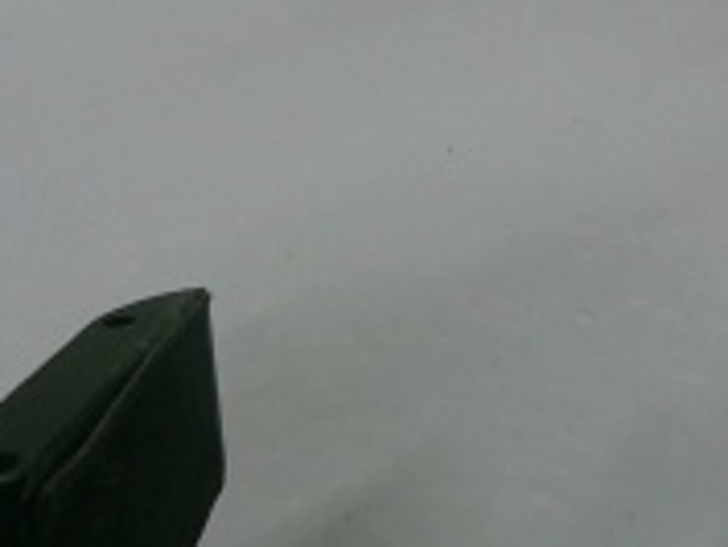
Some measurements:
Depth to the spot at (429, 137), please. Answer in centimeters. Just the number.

16.4

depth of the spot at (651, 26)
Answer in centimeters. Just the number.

17.6

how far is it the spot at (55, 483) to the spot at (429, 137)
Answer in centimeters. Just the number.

10.9

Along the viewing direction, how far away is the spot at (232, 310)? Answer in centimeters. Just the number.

14.6

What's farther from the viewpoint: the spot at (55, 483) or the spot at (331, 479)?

spot at (331, 479)

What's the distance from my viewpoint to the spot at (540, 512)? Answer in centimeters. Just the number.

11.7

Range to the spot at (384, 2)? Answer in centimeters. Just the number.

19.1

